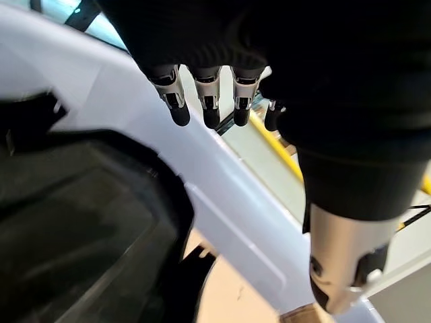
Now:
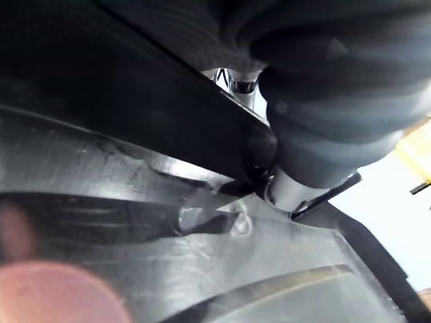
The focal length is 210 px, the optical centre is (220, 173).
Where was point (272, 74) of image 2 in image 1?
on the gripper
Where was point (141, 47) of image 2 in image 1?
moved
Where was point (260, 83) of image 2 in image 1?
on the gripper
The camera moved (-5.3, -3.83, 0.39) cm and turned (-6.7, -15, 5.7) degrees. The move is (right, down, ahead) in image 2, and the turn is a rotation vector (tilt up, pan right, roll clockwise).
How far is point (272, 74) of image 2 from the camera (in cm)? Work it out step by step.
Match in image 1: it moves with the camera, so can't triangulate
Estimated depth ~ 6.5 cm
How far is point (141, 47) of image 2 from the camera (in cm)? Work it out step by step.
Match in image 1: it moved, so can't triangulate
Estimated depth ~ 7.1 cm
